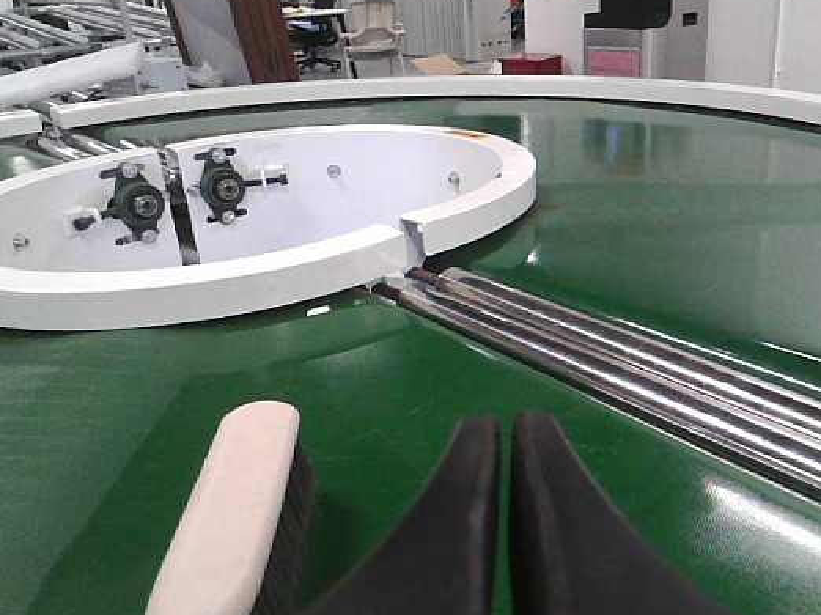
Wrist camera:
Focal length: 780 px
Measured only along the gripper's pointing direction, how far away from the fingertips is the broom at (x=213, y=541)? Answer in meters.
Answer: 0.132 m
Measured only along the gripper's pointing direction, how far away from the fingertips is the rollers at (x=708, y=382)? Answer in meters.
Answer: 0.327 m
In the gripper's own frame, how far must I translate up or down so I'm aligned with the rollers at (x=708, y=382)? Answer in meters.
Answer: down: 0.163 m
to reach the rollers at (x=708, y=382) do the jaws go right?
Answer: yes
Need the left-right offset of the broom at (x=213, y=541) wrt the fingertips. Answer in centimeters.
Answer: left: 10.4 cm
